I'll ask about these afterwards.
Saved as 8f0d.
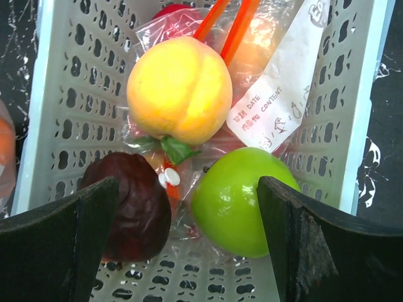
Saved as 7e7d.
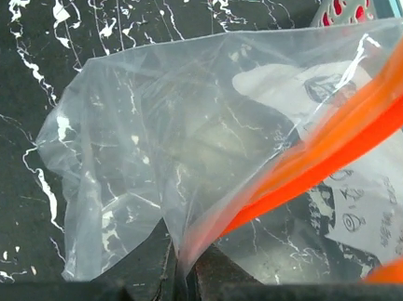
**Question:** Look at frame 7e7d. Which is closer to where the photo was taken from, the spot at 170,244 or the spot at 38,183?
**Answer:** spot at 170,244

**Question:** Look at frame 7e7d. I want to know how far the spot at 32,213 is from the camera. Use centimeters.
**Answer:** 31.7

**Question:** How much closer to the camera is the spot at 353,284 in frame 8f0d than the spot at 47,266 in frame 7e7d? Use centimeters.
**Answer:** 24.5

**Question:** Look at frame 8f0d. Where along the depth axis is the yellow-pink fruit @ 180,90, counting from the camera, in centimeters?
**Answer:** 16.4

